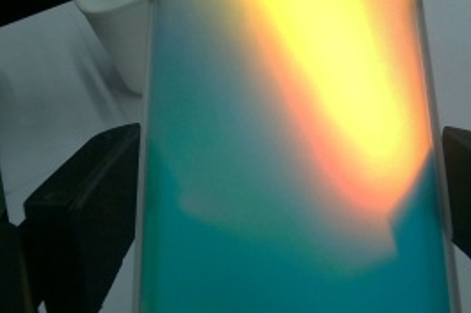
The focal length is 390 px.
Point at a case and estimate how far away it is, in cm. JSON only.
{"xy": [295, 137], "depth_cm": 7.9}
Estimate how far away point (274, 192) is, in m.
0.077
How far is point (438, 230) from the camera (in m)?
0.077
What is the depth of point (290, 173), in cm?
7.8
